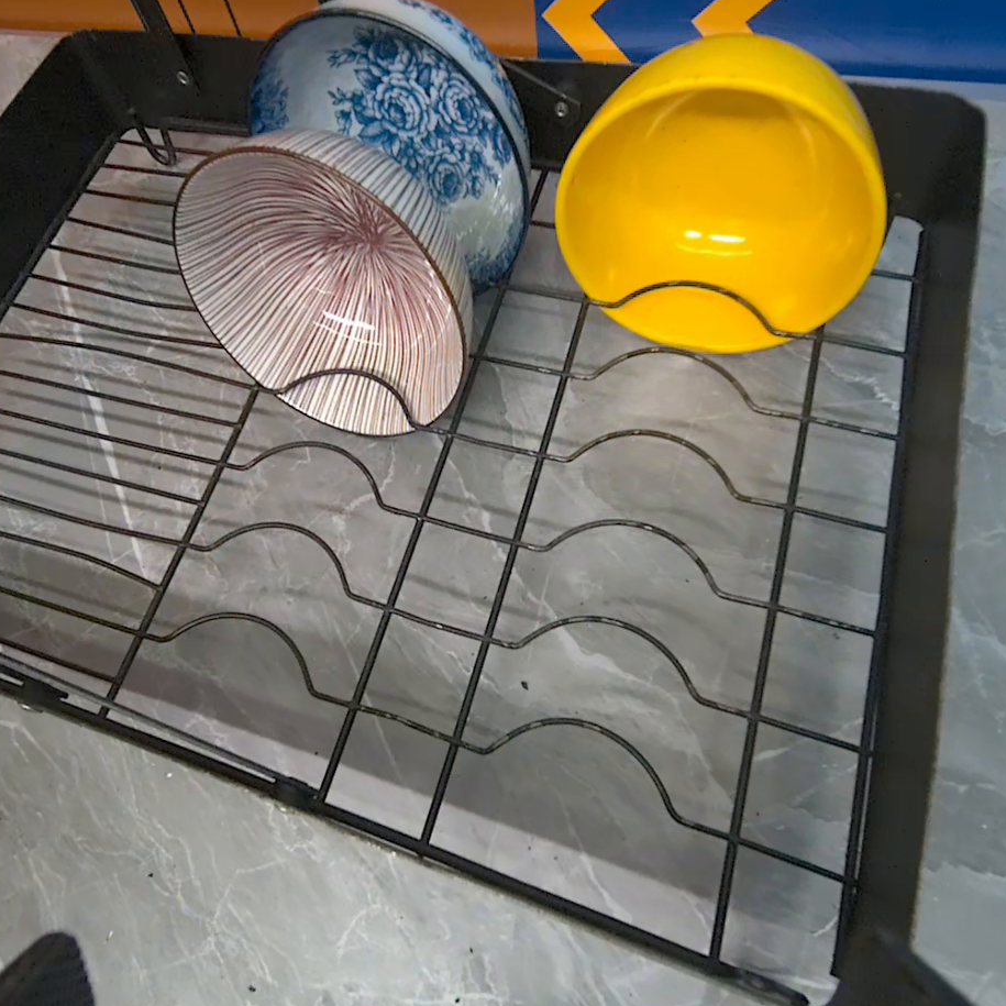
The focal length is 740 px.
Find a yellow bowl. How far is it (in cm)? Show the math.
Pixel: (725, 168)
Opposite edges: (668, 53), (771, 346)
Span in the image = sqrt((771 - 668)^2 + (346 - 53)^2) = 311 px
Actual span ≈ 10.9 cm
Distance from the camera = focal length * actual span / span in the image = 740 * 10.9 / 311 = 25.9 cm
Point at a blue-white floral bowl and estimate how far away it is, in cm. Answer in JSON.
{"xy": [380, 72], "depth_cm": 30.7}
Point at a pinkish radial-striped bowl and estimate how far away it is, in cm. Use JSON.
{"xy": [321, 264], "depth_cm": 30.6}
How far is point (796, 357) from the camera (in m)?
0.30
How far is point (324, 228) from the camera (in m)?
0.30
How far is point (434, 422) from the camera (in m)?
0.29
